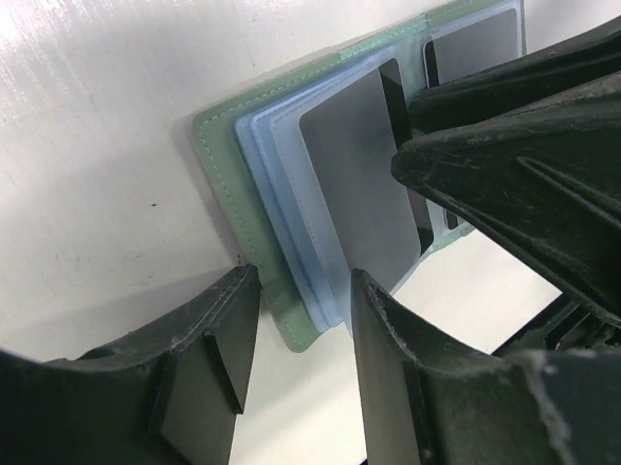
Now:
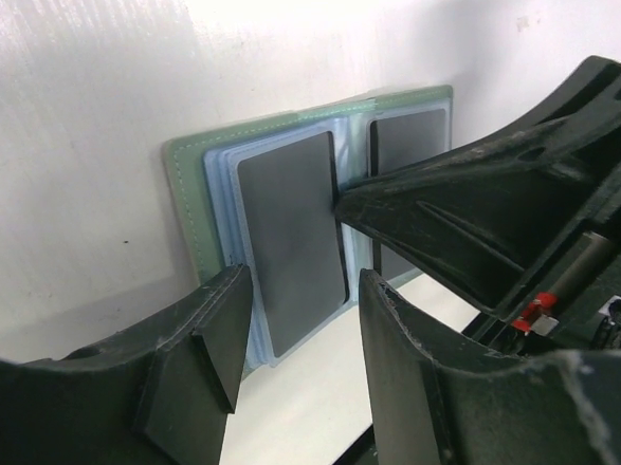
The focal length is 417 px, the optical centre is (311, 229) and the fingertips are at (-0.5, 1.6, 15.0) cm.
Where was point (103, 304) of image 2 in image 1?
[133, 269]
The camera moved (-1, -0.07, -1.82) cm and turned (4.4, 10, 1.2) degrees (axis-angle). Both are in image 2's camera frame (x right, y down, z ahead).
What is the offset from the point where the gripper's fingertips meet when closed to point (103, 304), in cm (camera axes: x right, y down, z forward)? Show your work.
Match in image 1: (133, 269)
Lens distortion: small
Without the rotation = (133, 269) rotated by (-4.4, -10, -1.2) degrees = (38, 312)
Shift in x = 38 - 103 = -65 px
Pixels from centre = 38 - 311 = -273 px
Depth = (focal length * move right - pixels from centre * move ahead) / shift = (417 * (-1) - (-273) * (-1.82)) / (-65) = (-417 - 496.86) / (-65) = -913.86 / (-65) = 14.1 cm
Right of the camera = (x - centre x) * depth / focal length = (103 - 311) * 14.1 / 417 = -7.0 cm
Down from the camera = (y - centre y) * depth / focal length = (304 - 229) * 14.1 / 417 = 2.5 cm
From the fingertips = (right, down, depth) - fingertips = (-7.0, 2.5, 14.1) - (-0.5, 1.6, 15.0) = (-6.5, 0.9, -0.9) cm
Would closing now pinch that exact spot? no
